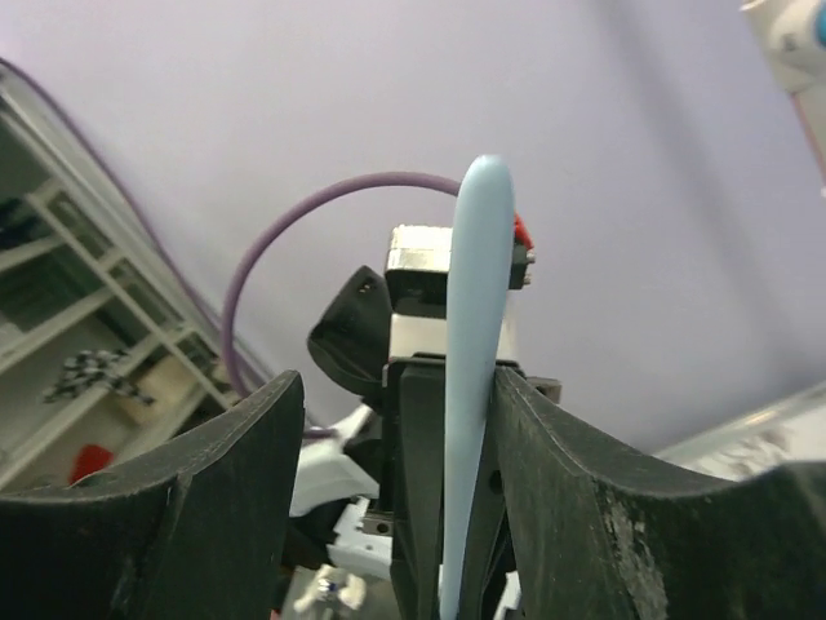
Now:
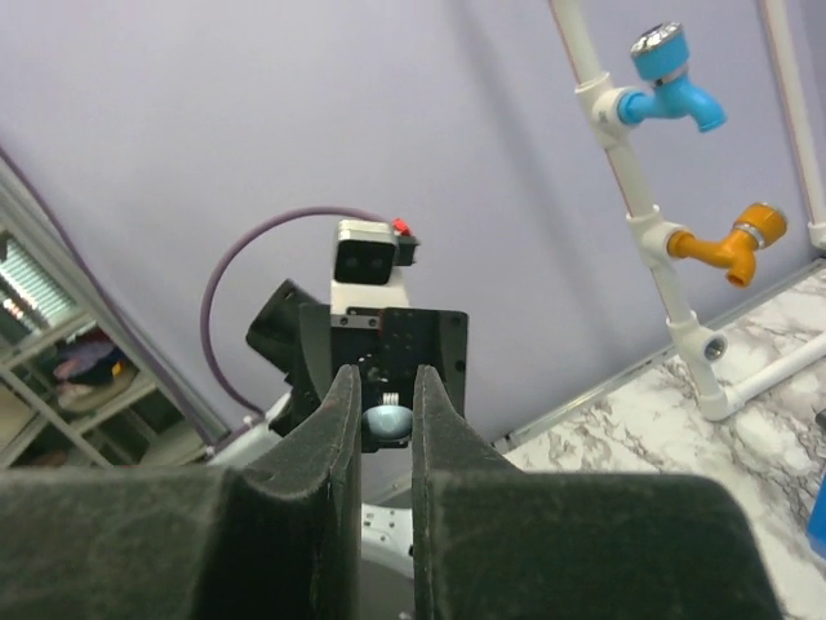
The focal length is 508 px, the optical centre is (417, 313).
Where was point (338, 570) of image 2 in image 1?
on the gripper
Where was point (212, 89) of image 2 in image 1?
[285, 70]
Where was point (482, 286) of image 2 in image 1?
[608, 281]
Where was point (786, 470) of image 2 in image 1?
out of view
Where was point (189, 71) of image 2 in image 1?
[261, 53]
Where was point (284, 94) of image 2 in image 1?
[363, 67]
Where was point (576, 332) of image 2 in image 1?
[738, 339]
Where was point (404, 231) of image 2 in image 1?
moved
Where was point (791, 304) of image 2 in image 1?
out of view
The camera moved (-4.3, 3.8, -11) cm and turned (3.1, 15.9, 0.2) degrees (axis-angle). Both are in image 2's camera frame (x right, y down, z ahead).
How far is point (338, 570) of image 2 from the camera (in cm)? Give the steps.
Match in image 1: it moves with the camera, so can't triangulate
Depth by eye: about 6.9 cm
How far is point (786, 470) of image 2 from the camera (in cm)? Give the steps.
Match in image 1: out of view, so can't triangulate
Depth by eye: about 57.3 cm
